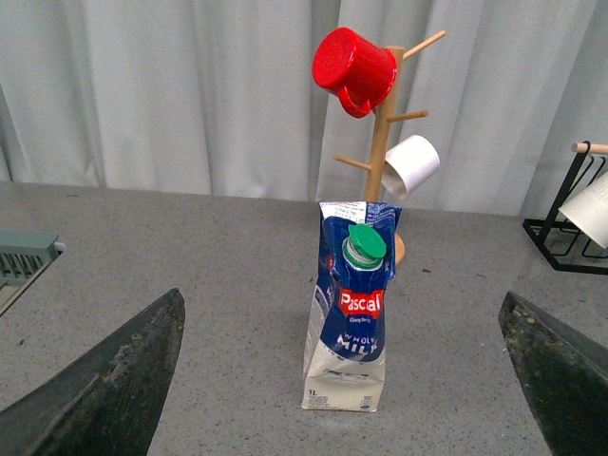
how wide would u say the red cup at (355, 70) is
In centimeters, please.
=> I'd put it at 9.3 centimeters.
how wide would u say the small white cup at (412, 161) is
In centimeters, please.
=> I'd put it at 6.2 centimeters.
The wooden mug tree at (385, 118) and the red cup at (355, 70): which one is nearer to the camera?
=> The red cup is closer to the camera.
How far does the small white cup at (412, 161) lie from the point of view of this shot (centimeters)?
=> Somewhere near 51.2 centimeters.
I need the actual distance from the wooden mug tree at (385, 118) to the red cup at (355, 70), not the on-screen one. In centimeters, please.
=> Somewhere around 9.7 centimeters.
